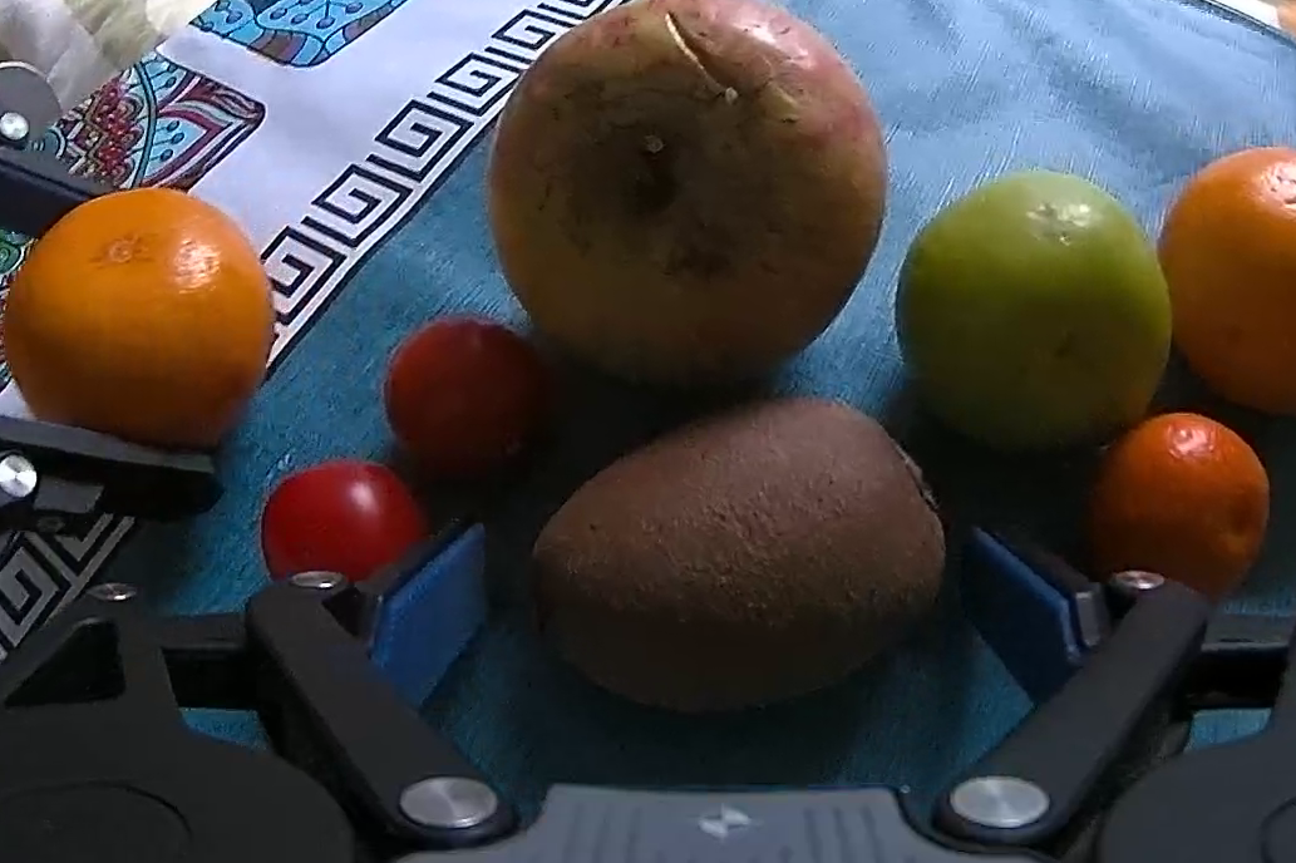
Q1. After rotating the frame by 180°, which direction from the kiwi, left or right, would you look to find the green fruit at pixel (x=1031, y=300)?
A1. left

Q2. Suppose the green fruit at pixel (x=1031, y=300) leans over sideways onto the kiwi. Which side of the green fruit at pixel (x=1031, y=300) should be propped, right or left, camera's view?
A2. left

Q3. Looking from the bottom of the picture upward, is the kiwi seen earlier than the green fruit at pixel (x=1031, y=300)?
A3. yes

